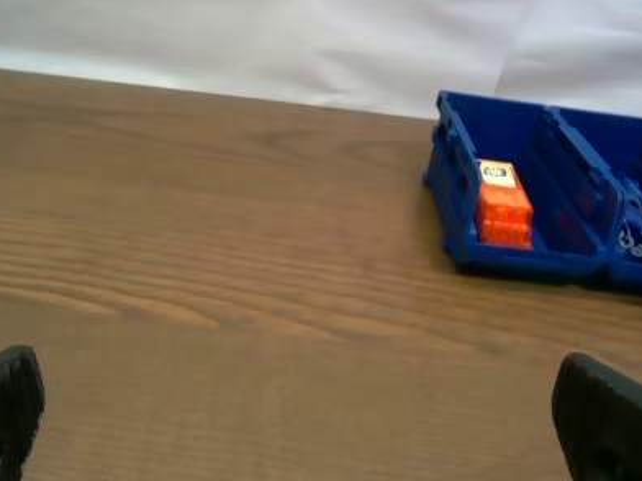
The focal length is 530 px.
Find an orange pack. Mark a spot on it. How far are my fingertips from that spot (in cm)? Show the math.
Where the fingertips would meet: pixel (288, 384), depth ≈ 9.6 cm
Orange pack: pixel (503, 205), depth ≈ 39.4 cm
Forward = object depth − fingertip depth = 39.4 − 9.6 = 29.8 cm
Right of the fingertips ≈ 16.1 cm
Down from the fingertips ≈ -2.3 cm
Distance = √(forward² + right² + down²) = √(29.8² + 16.1² + (-2.3)²) = 33.9 cm
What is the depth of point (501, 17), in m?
0.556
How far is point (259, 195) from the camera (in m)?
0.451
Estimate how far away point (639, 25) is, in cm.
55.4
